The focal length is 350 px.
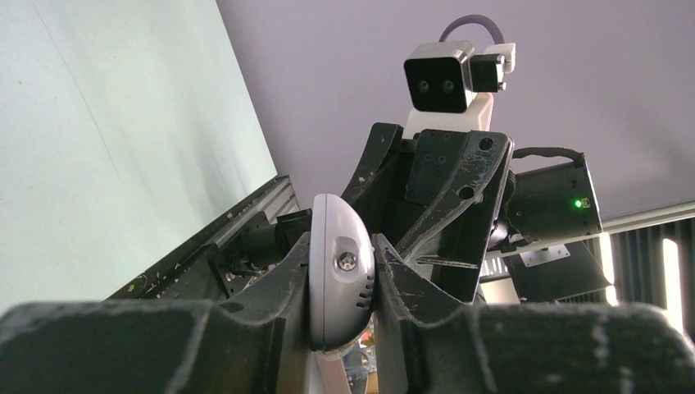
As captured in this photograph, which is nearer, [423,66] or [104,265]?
[423,66]

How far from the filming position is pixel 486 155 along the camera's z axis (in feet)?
0.648

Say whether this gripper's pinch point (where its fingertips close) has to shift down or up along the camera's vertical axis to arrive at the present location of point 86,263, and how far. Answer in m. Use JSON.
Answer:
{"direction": "down", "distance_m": 0.038}

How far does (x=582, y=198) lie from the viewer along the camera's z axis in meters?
0.239

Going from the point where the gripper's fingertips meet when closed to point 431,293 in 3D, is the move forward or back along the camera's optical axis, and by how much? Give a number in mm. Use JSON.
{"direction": "back", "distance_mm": 64}

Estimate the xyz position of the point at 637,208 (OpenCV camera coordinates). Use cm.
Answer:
(64.5, 2.4, 78.4)

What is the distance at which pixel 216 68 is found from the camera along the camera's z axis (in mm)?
634

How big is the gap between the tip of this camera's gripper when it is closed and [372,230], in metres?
0.085

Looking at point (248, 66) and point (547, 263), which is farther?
point (547, 263)

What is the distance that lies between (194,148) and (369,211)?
37.6cm

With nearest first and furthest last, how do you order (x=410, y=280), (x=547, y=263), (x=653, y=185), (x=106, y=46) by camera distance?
(x=410, y=280) < (x=106, y=46) < (x=653, y=185) < (x=547, y=263)

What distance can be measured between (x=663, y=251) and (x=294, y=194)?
299.9 cm

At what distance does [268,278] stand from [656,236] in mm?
3459

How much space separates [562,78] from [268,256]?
2.228 ft

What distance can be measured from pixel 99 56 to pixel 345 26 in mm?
488

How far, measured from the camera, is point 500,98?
74.4 cm

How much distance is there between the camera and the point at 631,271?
295.8 cm

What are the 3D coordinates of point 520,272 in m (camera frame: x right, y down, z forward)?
(0.457, 0.202, 0.940)

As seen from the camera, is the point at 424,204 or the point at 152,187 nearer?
the point at 424,204

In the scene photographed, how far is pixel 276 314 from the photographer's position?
0.068 meters

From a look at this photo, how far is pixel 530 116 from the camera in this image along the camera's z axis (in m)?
0.749

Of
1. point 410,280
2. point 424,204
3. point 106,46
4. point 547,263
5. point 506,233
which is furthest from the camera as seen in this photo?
point 547,263

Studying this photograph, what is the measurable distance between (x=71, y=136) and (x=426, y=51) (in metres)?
0.321

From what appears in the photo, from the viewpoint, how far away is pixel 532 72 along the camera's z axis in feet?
2.372

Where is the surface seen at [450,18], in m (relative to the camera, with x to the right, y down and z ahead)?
(0.203, -0.362, 0.709)

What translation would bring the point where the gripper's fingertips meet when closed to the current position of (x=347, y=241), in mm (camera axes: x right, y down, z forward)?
(1, -7, -49)

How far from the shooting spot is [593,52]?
700 mm
